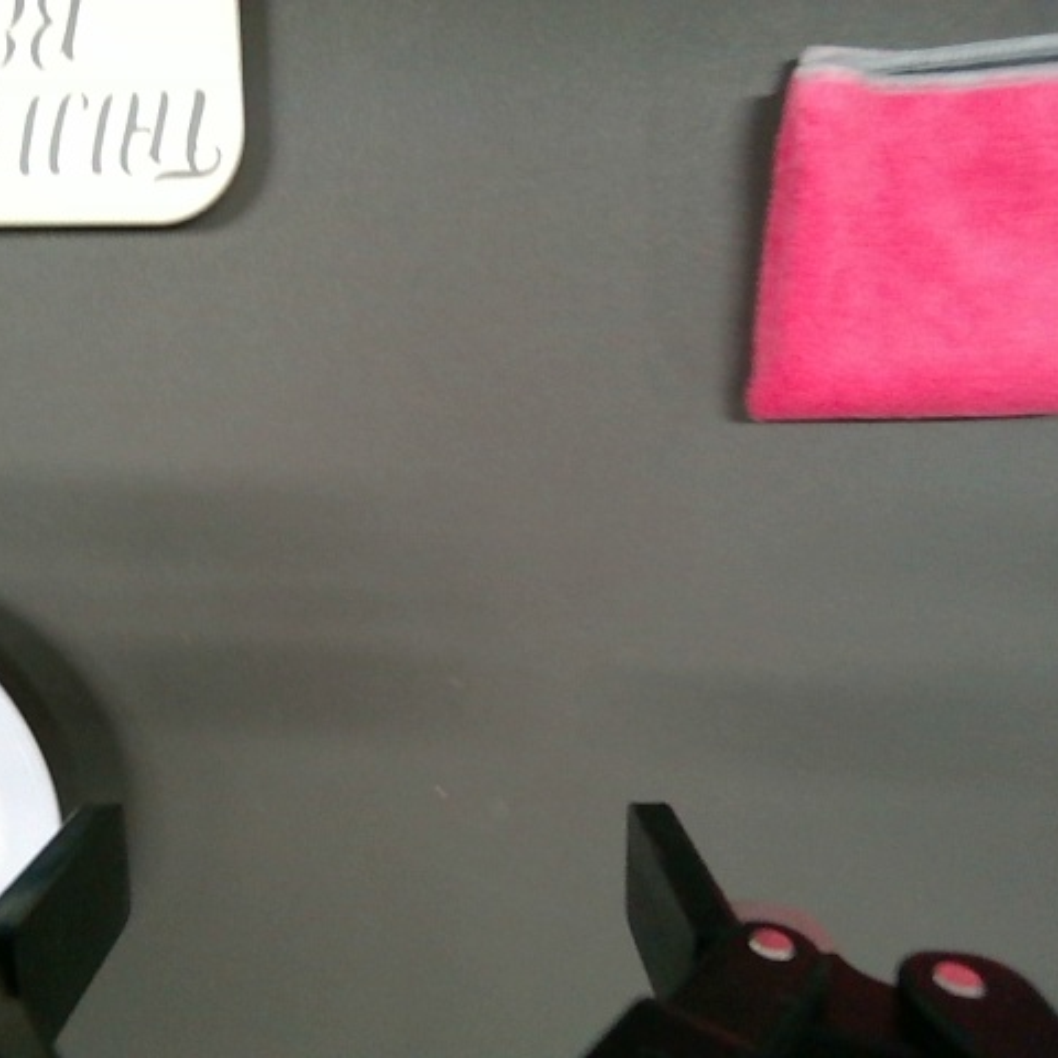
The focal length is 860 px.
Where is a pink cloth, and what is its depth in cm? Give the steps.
Location: (942, 247)
Endpoints: (931, 51), (931, 415)
Apparent size = 415 − 51 = 364 px
True size ≈ 12.0 cm
Distance from the camera = focal length × true size ÷ apparent size = 860 × 12.0 ÷ 364 = 28.4 cm
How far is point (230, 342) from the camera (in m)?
0.336
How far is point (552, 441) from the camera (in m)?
0.332
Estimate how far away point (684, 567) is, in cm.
33.8
